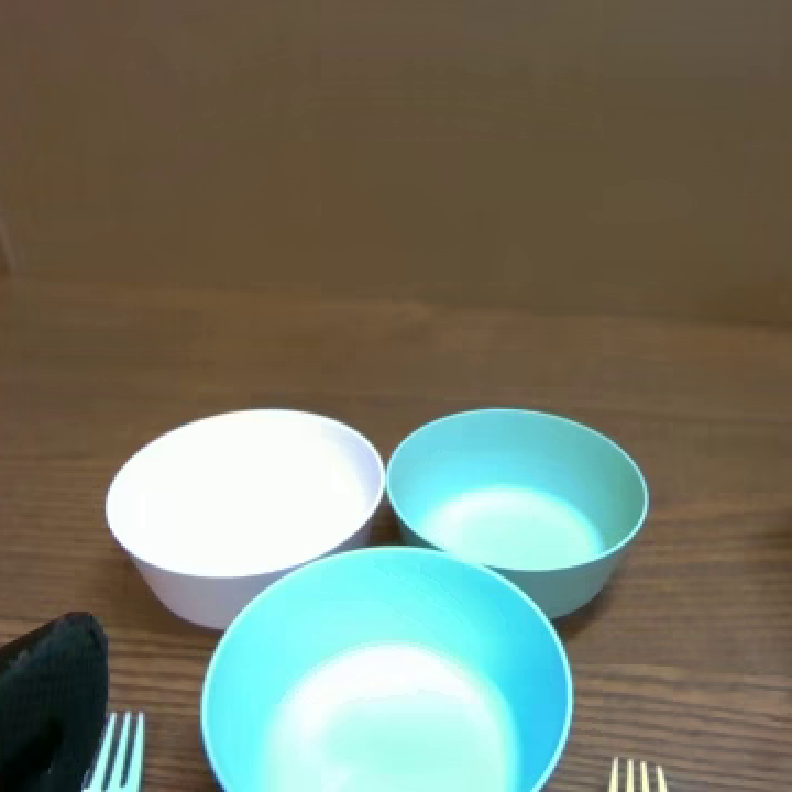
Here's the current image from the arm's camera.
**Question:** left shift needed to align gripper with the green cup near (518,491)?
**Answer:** no

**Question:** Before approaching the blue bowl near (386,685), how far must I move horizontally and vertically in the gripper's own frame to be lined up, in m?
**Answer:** left 0.03m / down 0.15m

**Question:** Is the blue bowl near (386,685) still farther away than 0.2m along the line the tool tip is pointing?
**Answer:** no

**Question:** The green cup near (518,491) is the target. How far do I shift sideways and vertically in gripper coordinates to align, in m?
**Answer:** right 0.03m / down 0.14m

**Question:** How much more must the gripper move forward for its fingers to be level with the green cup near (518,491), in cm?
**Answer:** 25cm

